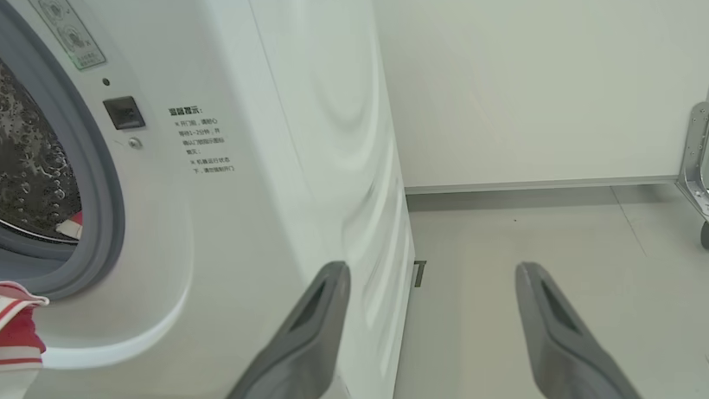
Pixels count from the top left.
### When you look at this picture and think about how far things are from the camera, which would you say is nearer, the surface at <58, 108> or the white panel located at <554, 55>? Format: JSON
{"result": "surface at <58, 108>"}

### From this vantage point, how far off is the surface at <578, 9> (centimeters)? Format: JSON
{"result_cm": 74.6}

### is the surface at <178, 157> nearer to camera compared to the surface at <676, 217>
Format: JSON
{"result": true}

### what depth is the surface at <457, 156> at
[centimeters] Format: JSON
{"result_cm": 92.1}

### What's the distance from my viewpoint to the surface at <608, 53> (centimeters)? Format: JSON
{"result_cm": 76.1}

